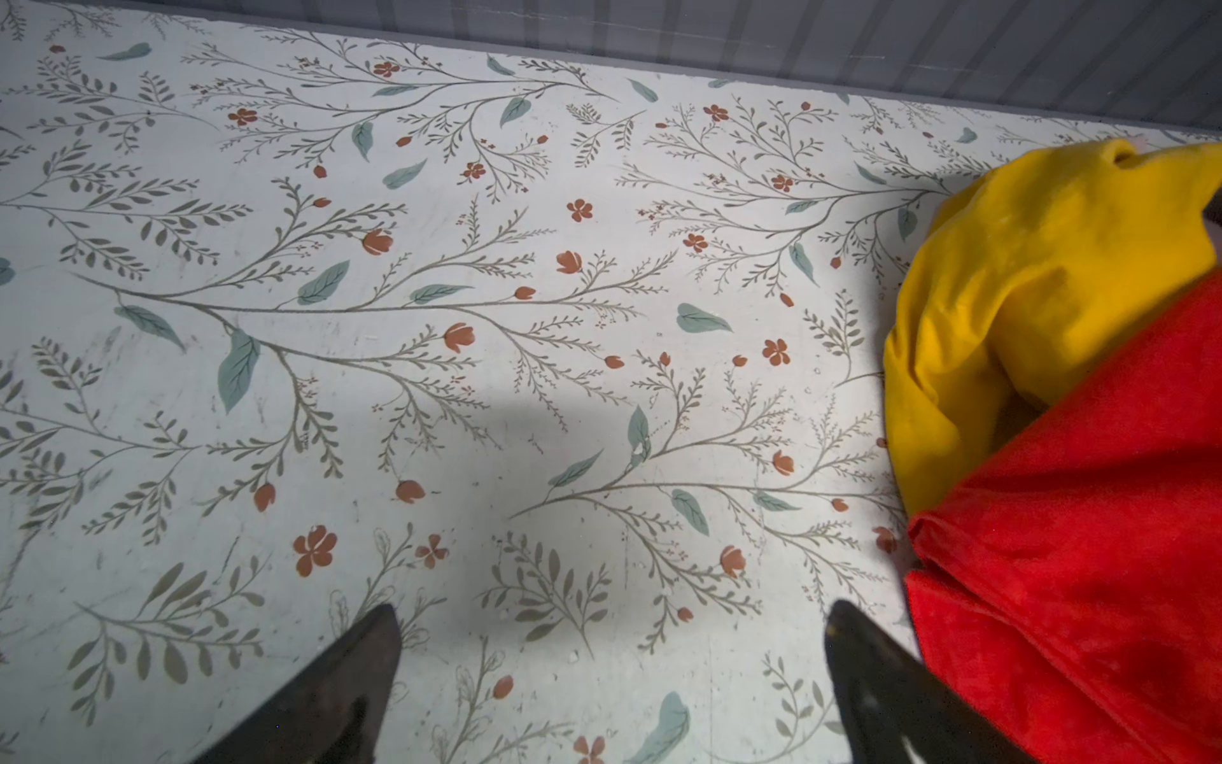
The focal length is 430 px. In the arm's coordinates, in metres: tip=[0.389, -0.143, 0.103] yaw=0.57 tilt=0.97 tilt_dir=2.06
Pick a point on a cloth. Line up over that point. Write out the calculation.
Cloth: pixel (1071, 242)
Where the gripper would land: (581, 631)
Error right in the picture ≈ 0.196 m
Error up in the picture ≈ 0.131 m
Picture right, in the arm's axes = (cos(yaw), sin(yaw)) = (cos(0.57), sin(0.57)) = (0.842, 0.540)
Picture up, in the arm's axes = (-sin(yaw), cos(yaw)) = (-0.540, 0.842)
Move = error right × picture right + error up × picture up = 0.196 × (0.842, 0.540) + 0.131 × (-0.540, 0.842) = (0.094, 0.216) m
New position = tip + move = (0.389, -0.143) + (0.094, 0.216) = (0.483, 0.073) m
Length of the move = √(0.094² + 0.216²) = 0.236 m
Lined up already (within 0.02 m)? 0.236 ≥ 0.02, so no
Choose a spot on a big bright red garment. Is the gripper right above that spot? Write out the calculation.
Big bright red garment: pixel (1067, 587)
Where the gripper would land: (581, 631)
Error right in the picture ≈ 0.171 m
Error up in the picture ≈ 0.011 m
Picture right, in the arm's axes = (cos(yaw), sin(yaw)) = (cos(0.57), sin(0.57)) = (0.842, 0.540)
Picture up, in the arm's axes = (-sin(yaw), cos(yaw)) = (-0.540, 0.842)
Move = error right × picture right + error up × picture up = 0.171 × (0.842, 0.540) + 0.011 × (-0.540, 0.842) = (0.138, 0.102) m
New position = tip + move = (0.389, -0.143) + (0.138, 0.102) = (0.527, -0.041) m
Length of the move = √(0.138² + 0.102²) = 0.172 m
Lined up (within 0.02 m)? 0.172 ≥ 0.02, so no
